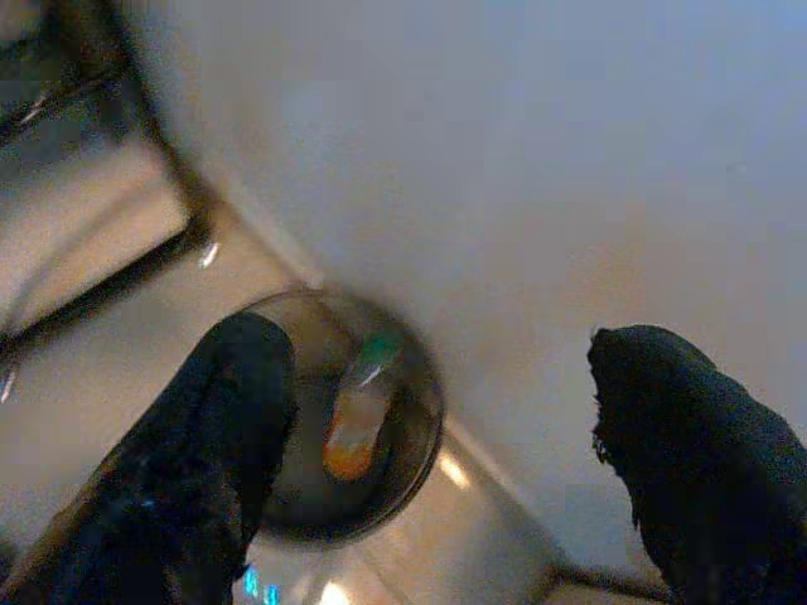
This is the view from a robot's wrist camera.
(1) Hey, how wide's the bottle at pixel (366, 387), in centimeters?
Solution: 6.2 cm
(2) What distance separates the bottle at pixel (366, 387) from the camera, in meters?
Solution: 0.587 m
